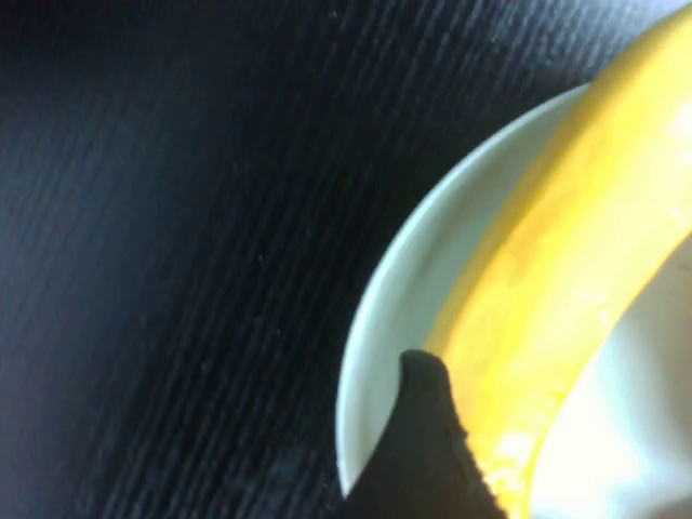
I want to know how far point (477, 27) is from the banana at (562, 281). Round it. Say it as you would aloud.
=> eight centimetres
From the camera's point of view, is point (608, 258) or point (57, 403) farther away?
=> point (57, 403)
